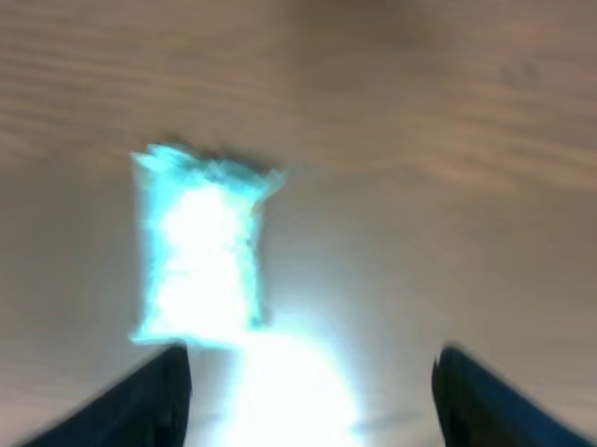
Q: depth check: the surface at (174, 420) beyond the surface at (169, 311)?
(a) Yes
(b) No
A: (b)
Q: Could you estimate how far the surface at (149, 113) is from the camera?
(a) 274 millimeters
(b) 146 millimeters
(c) 41 millimeters
(d) 78 millimeters
A: (a)
Q: how far away is the surface at (504, 139) from the camera in this shot
(a) 283 millimeters
(b) 489 millimeters
A: (a)
Q: Give the depth of the surface at (154, 373) relative to the camera.
(a) 141 millimeters
(b) 27 millimeters
(c) 81 millimeters
(d) 47 millimeters
A: (c)
Q: What is the depth value of the surface at (306, 347)?
(a) 304 millimeters
(b) 429 millimeters
A: (a)
Q: How far apart are the surface at (149, 113) and the surface at (154, 373) in real space, point to point?
(a) 362 millimeters
(b) 231 millimeters
(c) 147 millimeters
(d) 94 millimeters
A: (b)
Q: How far away from the viewer does the surface at (585, 375) sit?
(a) 315 millimeters
(b) 152 millimeters
A: (a)
